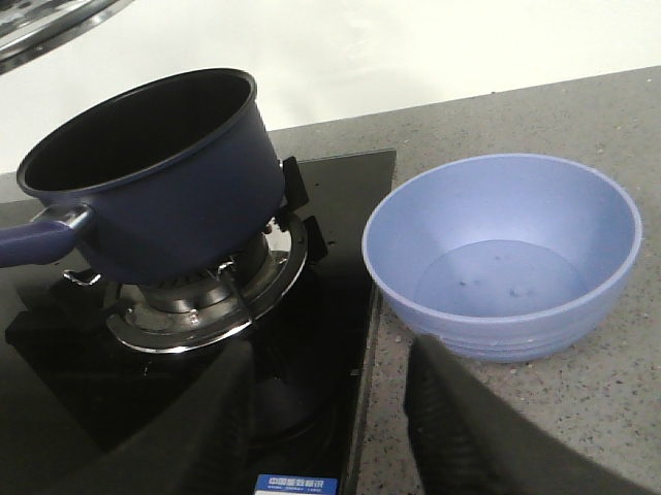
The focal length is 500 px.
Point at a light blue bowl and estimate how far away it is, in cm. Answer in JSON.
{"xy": [501, 255], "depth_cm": 35.4}
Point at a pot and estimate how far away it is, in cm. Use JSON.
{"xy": [155, 183], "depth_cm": 29.7}
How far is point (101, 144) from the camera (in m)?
0.417
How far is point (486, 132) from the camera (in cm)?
50.7
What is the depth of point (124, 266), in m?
0.331
